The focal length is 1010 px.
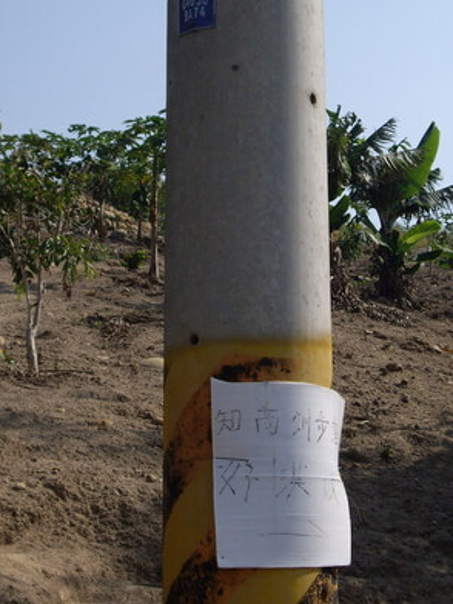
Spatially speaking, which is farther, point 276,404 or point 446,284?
point 446,284

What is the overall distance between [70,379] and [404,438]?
2.51 m

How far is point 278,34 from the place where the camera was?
7.63 feet

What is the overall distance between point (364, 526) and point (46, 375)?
3.06 meters

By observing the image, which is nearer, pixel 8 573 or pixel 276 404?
pixel 276 404

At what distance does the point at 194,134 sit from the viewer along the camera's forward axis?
2333mm

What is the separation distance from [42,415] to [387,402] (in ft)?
9.37

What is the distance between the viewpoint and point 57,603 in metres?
4.12

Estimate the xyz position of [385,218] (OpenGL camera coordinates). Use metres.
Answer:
(2.08, 1.10, -13.07)

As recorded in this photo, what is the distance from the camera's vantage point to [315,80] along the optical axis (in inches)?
93.9

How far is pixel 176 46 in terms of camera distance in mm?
2400

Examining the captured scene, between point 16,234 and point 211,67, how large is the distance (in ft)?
19.8

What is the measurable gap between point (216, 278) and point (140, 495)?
11.2 ft

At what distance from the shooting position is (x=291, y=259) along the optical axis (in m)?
2.29

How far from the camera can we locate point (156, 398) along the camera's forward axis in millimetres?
7241

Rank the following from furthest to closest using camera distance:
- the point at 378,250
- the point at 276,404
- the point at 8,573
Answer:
the point at 378,250
the point at 8,573
the point at 276,404

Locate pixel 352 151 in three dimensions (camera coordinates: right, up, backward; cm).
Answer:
(158, 189, -1254)

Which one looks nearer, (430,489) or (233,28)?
(233,28)

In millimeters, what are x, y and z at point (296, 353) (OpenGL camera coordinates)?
(159, -117, -2283)

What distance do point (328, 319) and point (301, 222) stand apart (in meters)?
0.28

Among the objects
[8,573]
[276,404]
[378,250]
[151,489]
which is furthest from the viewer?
[378,250]

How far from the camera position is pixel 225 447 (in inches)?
87.8

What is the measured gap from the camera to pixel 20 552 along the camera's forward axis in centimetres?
461
